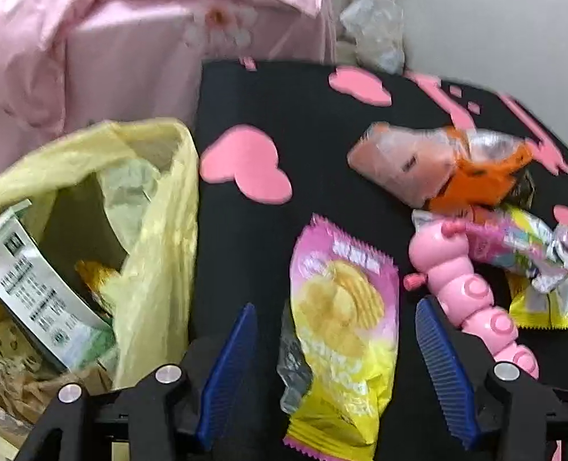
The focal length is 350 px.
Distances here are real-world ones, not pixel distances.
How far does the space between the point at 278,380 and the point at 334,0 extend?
229.3 cm

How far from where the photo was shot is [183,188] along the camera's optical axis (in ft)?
0.710

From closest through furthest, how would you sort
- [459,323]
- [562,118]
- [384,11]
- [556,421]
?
[556,421], [459,323], [562,118], [384,11]

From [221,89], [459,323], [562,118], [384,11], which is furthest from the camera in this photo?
[384,11]

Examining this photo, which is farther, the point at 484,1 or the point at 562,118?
the point at 484,1

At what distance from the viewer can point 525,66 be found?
0.835 metres

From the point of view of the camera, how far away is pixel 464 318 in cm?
16.4

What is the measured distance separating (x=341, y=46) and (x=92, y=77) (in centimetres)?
184.4

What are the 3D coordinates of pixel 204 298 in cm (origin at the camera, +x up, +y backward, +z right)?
(-3.6, -18.0, -4.3)

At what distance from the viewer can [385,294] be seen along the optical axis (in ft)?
0.582

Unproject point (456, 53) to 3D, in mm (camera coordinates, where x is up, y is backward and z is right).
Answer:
(770, -1228, 719)

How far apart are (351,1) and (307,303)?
2289mm

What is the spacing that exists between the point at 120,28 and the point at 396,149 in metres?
0.412

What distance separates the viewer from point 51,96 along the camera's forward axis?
1.321 feet

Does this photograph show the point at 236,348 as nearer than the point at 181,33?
Yes

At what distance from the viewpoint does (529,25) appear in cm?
76.7

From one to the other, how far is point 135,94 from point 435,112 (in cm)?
41.6

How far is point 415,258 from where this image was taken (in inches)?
7.48

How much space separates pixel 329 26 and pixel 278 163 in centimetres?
35.7

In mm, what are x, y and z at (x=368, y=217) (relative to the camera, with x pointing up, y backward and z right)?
(9, -232, 57)

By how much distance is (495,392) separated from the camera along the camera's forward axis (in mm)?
64

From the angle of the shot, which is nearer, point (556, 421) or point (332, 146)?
point (556, 421)

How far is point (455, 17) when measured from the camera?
1178 mm
